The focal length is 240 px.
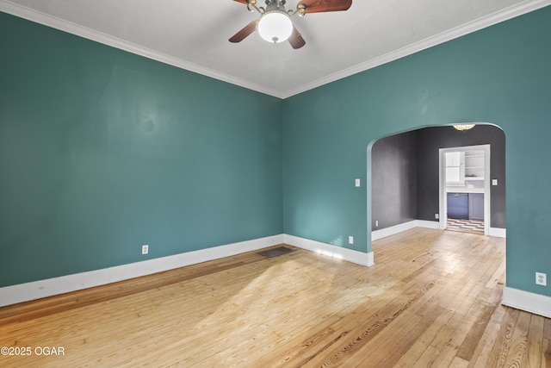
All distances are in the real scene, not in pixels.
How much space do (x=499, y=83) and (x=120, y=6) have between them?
4.08 metres

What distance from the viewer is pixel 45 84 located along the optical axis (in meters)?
2.74

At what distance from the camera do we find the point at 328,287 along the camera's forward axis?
302cm

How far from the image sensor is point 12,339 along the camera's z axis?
2.02m

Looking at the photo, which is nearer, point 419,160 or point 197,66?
point 197,66

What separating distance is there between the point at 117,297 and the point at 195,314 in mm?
1047

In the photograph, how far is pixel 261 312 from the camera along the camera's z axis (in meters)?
2.46

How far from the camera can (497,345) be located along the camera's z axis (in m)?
1.94

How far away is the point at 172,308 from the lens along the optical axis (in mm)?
2539

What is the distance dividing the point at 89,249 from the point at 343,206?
361cm

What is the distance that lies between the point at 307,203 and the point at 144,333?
3.21m

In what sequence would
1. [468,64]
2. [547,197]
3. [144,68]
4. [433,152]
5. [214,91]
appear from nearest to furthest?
[547,197]
[468,64]
[144,68]
[214,91]
[433,152]

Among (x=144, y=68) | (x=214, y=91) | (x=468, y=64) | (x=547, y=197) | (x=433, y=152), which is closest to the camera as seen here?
(x=547, y=197)

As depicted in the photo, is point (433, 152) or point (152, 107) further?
point (433, 152)

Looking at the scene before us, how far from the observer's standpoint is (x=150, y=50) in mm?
3385

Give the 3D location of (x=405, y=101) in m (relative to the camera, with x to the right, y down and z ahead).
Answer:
(1.79, -1.14, 3.35)

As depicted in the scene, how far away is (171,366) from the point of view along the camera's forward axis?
1726 mm

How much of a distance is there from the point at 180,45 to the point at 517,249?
4.61 meters

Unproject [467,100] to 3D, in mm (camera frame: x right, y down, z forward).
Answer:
(2227, -971, 2834)

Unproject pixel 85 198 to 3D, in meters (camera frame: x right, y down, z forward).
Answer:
(-2.30, 0.18, 2.96)

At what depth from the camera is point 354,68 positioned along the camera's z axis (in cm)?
384

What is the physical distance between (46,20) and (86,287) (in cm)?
308

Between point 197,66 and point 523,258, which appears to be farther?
point 197,66
